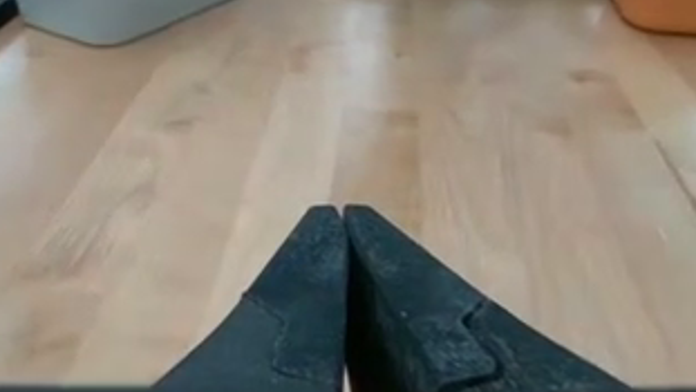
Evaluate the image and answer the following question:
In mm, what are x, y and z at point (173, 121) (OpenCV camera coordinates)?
(-112, -47, 453)

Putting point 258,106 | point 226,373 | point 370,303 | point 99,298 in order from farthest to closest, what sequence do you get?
1. point 258,106
2. point 99,298
3. point 370,303
4. point 226,373

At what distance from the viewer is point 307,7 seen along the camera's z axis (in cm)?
63.2

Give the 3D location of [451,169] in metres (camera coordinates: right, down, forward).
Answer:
(0.057, -0.016, 0.416)

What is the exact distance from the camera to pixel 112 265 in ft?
1.100

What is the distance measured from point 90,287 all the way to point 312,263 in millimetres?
263

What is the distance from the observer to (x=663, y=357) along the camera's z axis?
30.4 cm

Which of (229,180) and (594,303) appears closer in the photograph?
(594,303)

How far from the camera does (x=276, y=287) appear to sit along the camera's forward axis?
79 millimetres

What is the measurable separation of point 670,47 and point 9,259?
493 mm

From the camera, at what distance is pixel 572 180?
41.1 cm

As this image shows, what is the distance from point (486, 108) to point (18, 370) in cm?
32.1

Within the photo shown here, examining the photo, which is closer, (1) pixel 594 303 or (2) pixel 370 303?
(2) pixel 370 303

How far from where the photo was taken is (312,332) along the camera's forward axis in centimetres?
6.9

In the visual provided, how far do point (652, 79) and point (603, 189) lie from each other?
6.28 inches

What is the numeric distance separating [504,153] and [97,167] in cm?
23.6

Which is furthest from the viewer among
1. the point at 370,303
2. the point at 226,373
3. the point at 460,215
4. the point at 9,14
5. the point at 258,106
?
the point at 9,14

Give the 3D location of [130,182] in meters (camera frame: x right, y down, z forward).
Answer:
(-0.121, -0.008, 0.394)

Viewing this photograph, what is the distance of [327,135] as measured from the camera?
0.445m

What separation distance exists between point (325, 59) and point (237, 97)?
88 mm

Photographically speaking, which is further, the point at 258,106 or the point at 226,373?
the point at 258,106

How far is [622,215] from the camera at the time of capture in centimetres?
38.4

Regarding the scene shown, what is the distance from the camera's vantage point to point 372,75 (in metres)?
0.518
